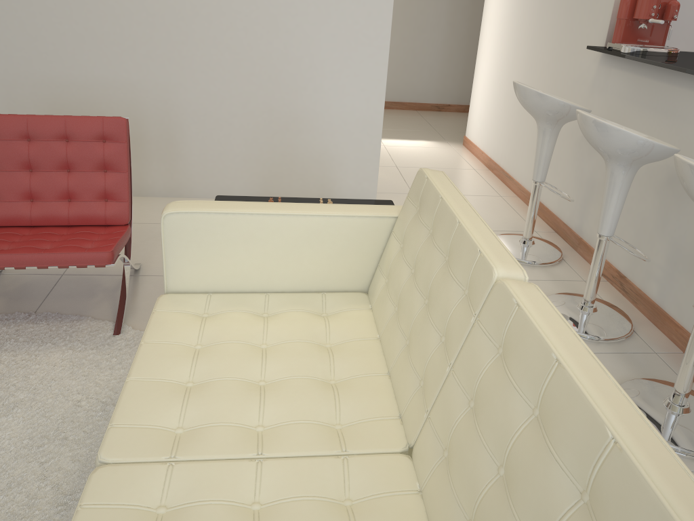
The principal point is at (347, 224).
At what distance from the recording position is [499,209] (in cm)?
438

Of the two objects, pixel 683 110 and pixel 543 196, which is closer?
pixel 683 110

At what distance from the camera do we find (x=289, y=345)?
5.95ft

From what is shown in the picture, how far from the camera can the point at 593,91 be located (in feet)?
11.8

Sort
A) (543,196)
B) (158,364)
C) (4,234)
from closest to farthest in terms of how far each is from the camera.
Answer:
(158,364) → (4,234) → (543,196)

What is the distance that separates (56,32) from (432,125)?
4.21 meters

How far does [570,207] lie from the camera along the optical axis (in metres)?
3.86

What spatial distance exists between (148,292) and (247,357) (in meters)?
1.37

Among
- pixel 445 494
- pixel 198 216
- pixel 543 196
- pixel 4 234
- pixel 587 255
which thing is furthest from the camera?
pixel 543 196

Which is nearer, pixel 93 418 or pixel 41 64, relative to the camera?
pixel 93 418

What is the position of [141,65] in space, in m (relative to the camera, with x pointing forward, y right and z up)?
(3.81, -1.30, 1.01)

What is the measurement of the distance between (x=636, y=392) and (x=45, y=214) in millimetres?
2656

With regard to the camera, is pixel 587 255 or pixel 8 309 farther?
pixel 587 255

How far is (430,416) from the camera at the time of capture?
1.37 metres

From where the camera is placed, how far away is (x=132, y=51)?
12.4 feet

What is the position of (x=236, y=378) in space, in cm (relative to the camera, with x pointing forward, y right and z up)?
(166, -30, -42)

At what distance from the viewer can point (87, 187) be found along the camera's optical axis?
9.14 ft

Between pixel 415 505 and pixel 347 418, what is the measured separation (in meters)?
0.32

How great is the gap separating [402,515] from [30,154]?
2.33 metres

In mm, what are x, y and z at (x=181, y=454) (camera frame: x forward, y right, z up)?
(1384, -382, -528)

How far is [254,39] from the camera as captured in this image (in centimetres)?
382

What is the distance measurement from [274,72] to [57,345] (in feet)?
7.18

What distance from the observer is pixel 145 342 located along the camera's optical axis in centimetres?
178
